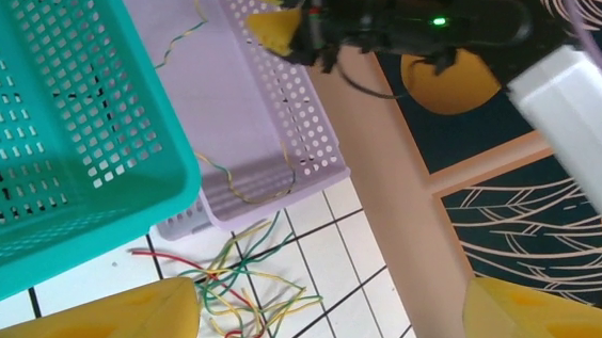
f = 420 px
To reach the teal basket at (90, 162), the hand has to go left.
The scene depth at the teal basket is 347 mm.
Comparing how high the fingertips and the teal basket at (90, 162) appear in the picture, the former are lower.
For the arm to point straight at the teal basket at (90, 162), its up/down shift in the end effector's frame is 96 mm down.
